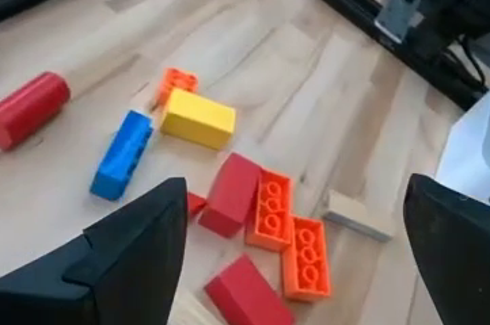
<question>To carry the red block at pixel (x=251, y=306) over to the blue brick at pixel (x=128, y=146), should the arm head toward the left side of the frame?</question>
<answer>Yes.</answer>
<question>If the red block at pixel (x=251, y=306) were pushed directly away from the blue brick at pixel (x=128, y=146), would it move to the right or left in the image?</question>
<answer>Right.</answer>
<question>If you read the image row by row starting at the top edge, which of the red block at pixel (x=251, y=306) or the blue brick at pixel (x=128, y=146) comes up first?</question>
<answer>The blue brick.</answer>
